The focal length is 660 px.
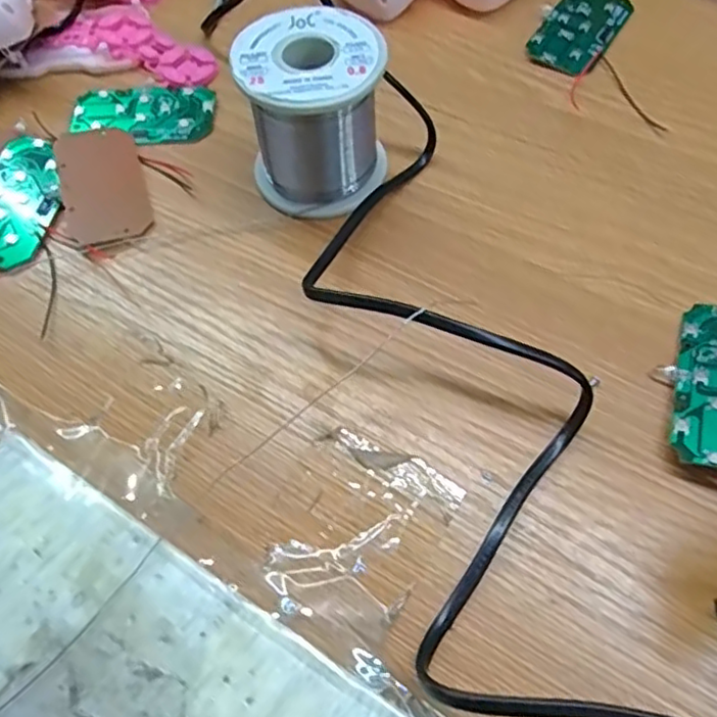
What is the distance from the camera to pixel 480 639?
0.211 meters

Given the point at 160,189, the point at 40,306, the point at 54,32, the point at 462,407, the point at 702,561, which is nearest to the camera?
the point at 702,561

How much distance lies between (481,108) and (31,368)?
246mm

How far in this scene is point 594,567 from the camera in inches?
8.71

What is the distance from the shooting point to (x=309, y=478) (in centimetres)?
23.9

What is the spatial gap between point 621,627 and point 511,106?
248 millimetres

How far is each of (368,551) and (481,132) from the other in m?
0.213

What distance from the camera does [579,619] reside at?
0.699 ft

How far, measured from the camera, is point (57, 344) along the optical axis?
0.894 ft

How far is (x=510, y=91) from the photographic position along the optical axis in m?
0.341

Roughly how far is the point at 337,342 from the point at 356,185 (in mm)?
82

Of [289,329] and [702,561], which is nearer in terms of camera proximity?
[702,561]

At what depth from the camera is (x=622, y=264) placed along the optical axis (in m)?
0.284

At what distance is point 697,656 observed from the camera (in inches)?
8.12

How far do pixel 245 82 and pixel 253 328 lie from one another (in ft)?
0.318

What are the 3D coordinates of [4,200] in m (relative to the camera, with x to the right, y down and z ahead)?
(-0.167, -0.074, 0.307)

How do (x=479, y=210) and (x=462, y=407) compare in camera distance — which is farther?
(x=479, y=210)

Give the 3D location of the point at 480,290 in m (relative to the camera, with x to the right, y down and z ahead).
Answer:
(0.051, -0.029, 0.278)

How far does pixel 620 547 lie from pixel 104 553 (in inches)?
6.91

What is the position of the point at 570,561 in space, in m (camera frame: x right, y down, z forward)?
(0.072, 0.069, 0.223)

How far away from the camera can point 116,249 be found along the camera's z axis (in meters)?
0.296

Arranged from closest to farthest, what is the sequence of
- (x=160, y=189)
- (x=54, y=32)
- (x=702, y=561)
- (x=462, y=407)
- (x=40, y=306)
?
(x=702, y=561) < (x=462, y=407) < (x=40, y=306) < (x=160, y=189) < (x=54, y=32)
